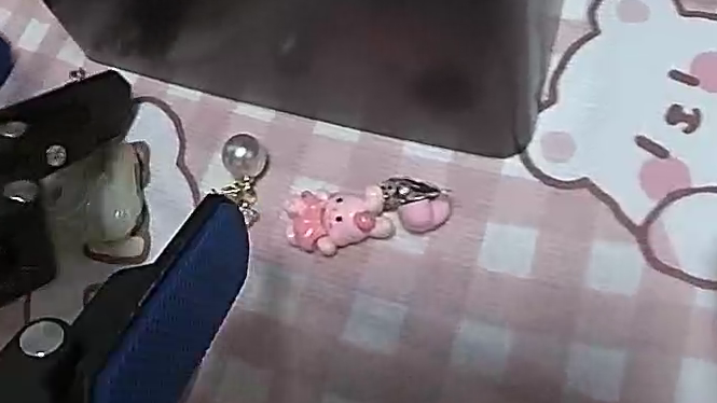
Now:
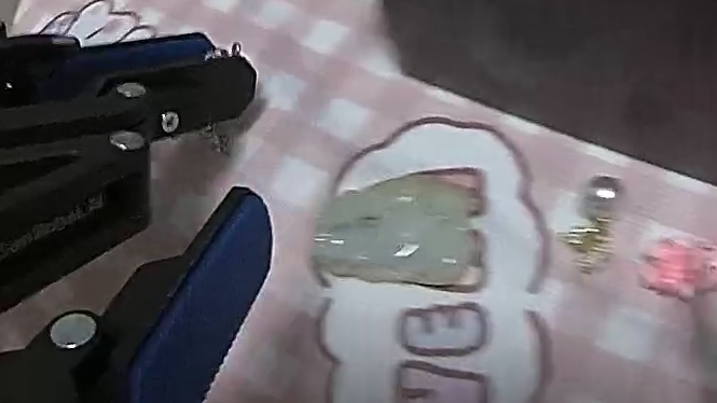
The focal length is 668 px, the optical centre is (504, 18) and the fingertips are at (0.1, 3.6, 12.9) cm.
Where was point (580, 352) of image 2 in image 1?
[232, 316]
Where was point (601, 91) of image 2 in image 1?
[249, 50]
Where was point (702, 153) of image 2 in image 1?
[350, 101]
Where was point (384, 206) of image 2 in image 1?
[62, 188]
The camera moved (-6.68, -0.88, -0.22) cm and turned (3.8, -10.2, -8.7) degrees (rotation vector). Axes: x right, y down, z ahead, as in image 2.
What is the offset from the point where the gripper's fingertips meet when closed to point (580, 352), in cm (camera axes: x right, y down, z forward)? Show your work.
Match in image 1: (232, 316)
Lens distortion: too large to triangulate
Depth ~ 14.1 cm
Right of the camera ~ 1.8 cm
Down from the camera ~ 7.8 cm
Offset = (right, down, depth) - fingertips = (1.8, 7.8, 14.1) - (0.1, 3.6, 12.9) = (1.7, 4.2, 1.2) cm
Between the fingers? no
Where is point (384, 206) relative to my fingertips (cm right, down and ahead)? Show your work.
Match in image 1: (62, 188)
Lens distortion: too large to triangulate
Depth ~ 16.5 cm
Right of the camera ~ -3.1 cm
Down from the camera ~ 4.9 cm
Offset = (right, down, depth) - fingertips = (-3.1, 4.9, 16.5) - (0.1, 3.6, 12.9) = (-3.2, 1.3, 3.6) cm
Between the fingers? no
